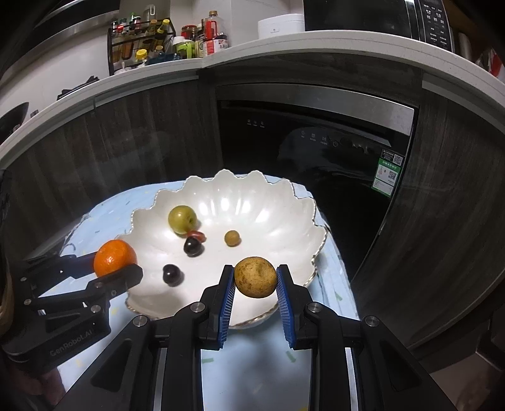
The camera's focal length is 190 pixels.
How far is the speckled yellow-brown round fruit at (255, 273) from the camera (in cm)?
11.3
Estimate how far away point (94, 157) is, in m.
0.426
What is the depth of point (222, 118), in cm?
60.1
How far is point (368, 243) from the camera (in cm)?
38.8
